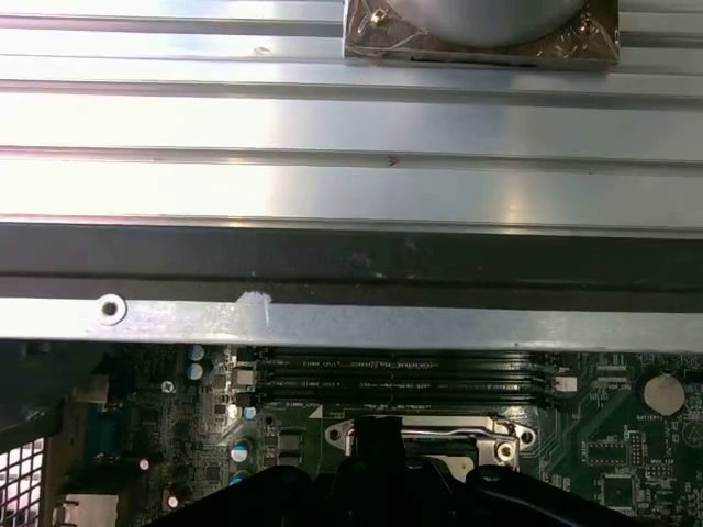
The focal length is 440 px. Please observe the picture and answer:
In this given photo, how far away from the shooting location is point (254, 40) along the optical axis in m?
0.26

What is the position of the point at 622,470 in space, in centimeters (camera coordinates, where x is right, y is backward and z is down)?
(13.4, -21.2, 9.9)

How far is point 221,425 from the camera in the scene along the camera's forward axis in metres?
0.21

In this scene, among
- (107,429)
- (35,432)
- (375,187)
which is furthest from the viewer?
(375,187)

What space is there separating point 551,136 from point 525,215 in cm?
5.1

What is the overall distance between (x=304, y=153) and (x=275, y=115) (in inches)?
1.09

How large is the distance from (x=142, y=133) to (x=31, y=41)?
0.09 metres

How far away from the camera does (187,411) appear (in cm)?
21.2

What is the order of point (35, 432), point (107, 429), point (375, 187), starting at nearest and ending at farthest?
point (35, 432), point (107, 429), point (375, 187)

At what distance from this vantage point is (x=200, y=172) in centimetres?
25.0

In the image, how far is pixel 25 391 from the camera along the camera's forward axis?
0.13 m

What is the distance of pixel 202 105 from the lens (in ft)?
0.83

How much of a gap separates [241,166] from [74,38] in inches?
4.93

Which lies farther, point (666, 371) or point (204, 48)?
point (204, 48)

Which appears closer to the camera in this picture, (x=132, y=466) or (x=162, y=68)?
(x=132, y=466)

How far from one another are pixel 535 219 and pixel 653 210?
0.07 m

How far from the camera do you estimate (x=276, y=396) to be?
211 millimetres

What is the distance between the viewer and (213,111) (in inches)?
9.91

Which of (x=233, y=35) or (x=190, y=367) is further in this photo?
(x=233, y=35)

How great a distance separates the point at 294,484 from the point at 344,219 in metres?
0.17

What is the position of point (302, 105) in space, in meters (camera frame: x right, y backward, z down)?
(-0.027, -0.254, -0.095)

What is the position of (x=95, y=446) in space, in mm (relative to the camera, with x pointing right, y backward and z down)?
(-118, -200, 83)

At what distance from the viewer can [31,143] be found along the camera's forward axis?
24.6 cm
